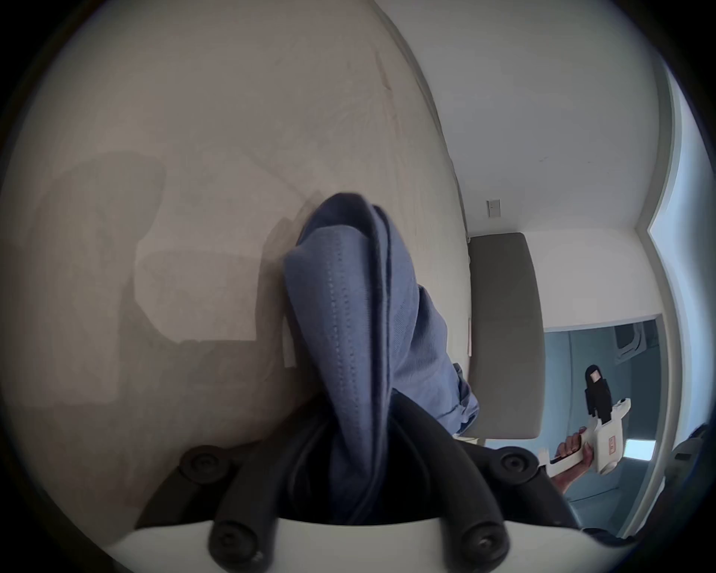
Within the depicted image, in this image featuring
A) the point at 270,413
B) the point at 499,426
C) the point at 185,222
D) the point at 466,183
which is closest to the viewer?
the point at 185,222

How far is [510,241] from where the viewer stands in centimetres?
137.0

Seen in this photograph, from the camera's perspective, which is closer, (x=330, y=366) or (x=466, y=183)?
(x=330, y=366)

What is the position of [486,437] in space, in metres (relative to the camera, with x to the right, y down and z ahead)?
(0.710, 0.831, 0.843)

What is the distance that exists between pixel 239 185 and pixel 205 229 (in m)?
0.026

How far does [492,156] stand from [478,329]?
3.635ft

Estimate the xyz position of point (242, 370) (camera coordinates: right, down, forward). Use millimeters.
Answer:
(-49, 35, 77)

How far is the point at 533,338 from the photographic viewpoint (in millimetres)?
975

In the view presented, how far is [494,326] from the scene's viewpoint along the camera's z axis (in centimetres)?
115.4

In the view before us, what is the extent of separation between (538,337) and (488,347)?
1.116ft

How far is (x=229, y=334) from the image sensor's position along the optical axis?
73 mm

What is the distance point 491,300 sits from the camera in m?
1.252

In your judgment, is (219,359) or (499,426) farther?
(499,426)

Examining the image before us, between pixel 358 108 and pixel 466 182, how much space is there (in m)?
1.383

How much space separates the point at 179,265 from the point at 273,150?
0.242ft

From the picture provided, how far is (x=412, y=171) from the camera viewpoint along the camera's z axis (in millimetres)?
310

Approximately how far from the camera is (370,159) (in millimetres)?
180

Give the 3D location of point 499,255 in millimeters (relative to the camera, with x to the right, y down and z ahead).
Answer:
(1068, -244, 1375)

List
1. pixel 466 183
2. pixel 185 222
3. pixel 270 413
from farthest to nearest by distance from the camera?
pixel 466 183 > pixel 270 413 > pixel 185 222

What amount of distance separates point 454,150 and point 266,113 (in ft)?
4.488

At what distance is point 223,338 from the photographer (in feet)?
0.233

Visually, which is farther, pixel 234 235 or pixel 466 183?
pixel 466 183

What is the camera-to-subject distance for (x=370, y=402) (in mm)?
72
